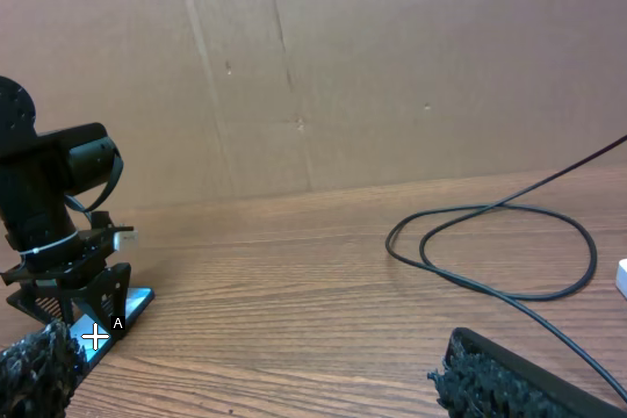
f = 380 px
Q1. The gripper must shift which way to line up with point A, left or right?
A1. left

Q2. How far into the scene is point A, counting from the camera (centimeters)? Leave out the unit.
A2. 40.8

